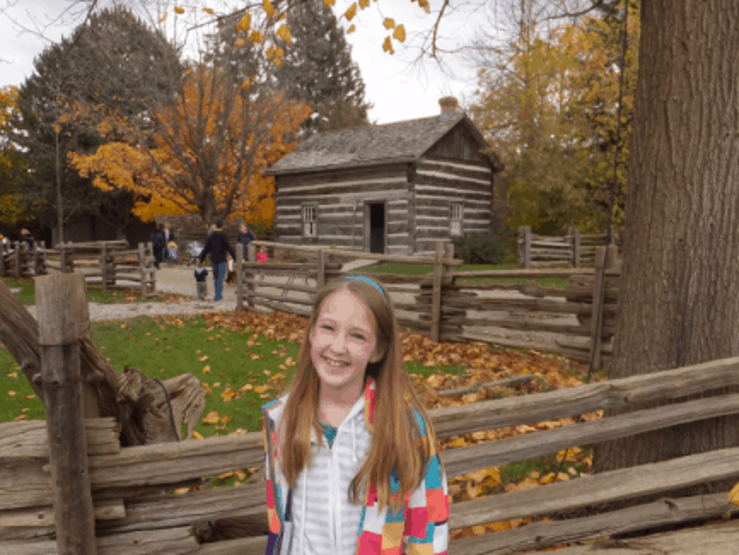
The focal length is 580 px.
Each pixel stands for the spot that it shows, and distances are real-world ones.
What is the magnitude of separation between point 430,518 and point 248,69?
78.1 ft

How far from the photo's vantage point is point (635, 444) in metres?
3.34

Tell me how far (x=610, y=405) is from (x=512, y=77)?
71.7 ft

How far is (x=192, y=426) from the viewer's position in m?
3.13

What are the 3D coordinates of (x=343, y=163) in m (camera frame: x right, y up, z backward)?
(-1.04, 4.58, -23.29)

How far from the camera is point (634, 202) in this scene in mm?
3313

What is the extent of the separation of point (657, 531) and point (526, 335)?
19.1 feet

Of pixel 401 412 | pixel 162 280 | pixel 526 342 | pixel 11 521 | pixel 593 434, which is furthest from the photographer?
pixel 162 280

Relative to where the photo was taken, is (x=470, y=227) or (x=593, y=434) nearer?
(x=593, y=434)

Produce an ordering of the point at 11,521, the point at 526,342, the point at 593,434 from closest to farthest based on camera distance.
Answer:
1. the point at 11,521
2. the point at 593,434
3. the point at 526,342

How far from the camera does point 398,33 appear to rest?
15.7 ft

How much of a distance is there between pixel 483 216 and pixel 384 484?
2496cm

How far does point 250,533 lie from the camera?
279cm

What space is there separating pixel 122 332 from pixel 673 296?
29.6 feet

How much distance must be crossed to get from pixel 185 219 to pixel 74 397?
3436 cm

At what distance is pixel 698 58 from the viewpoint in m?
3.04

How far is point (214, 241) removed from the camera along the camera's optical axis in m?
14.0

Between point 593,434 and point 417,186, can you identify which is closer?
point 593,434

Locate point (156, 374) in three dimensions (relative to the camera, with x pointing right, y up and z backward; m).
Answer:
(-2.68, -1.22, -7.18)

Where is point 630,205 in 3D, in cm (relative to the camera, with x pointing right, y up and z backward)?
(149, 41, -336)

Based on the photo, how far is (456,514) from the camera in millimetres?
2850

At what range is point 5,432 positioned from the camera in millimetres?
2317

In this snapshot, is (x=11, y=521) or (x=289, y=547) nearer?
(x=289, y=547)
